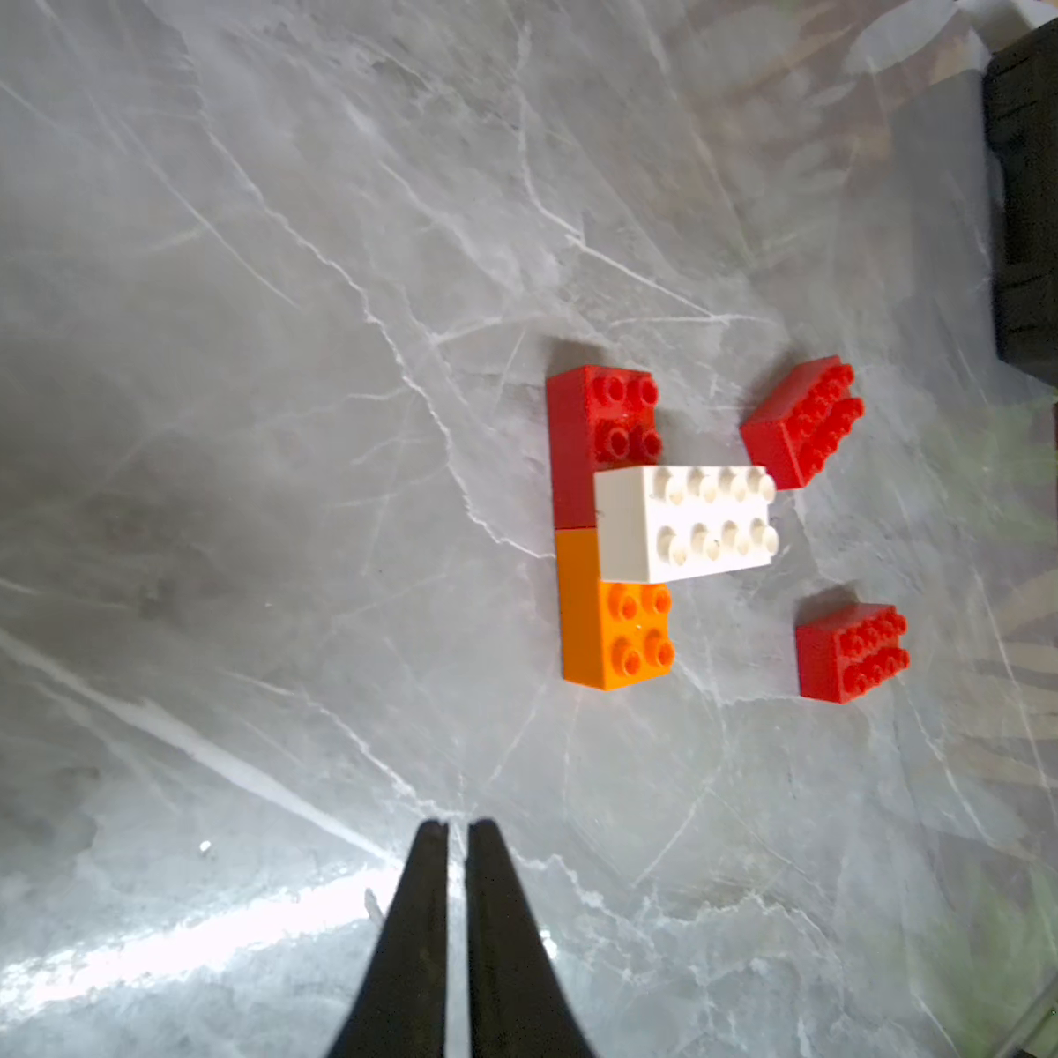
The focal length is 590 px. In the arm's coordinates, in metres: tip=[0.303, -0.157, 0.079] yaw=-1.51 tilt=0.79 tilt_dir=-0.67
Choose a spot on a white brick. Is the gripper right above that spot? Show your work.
White brick: at (684, 519)
Spot straight below the gripper: (305, 757)
Gap right in the image ≈ 0.100 m
Gap up in the image ≈ 0.059 m
Image right, in the arm's axes = (cos(yaw), sin(yaw)) = (cos(-1.51), sin(-1.51)) = (0.061, -0.998)
Image up, in the arm's axes = (-sin(yaw), cos(yaw)) = (0.998, 0.061)
Move = gap right · image right + gap up · image up = 0.100 · (0.061, -0.998) + 0.059 · (0.998, 0.061) = (0.065, -0.096) m
Target = tip + move = (0.303, -0.157) + (0.065, -0.096) = (0.368, -0.253) m
Distance to move = √(0.065² + (-0.096)²) = 0.116 m
Lined up (within 0.02 m)? 0.116 ≥ 0.02, so no
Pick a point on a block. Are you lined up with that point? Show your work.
Block: at (602, 431)
Spot straight below the gripper: (305, 757)
Gap right in the image ≈ 0.085 m
Gap up in the image ≈ 0.085 m
Image right, in the arm's axes = (cos(yaw), sin(yaw)) = (cos(-1.51), sin(-1.51)) = (0.061, -0.998)
Image up, in the arm's axes = (-sin(yaw), cos(yaw)) = (0.998, 0.061)
Move = gap right · image right + gap up · image up = 0.085 · (0.061, -0.998) + 0.085 · (0.998, 0.061) = (0.090, -0.080) m
Target = tip + move = (0.303, -0.157) + (0.090, -0.080) = (0.393, -0.237) m
Distance to move = √(0.090² + (-0.080)²) = 0.120 m
Lined up (within 0.02 m)? 0.120 ≥ 0.02, so no
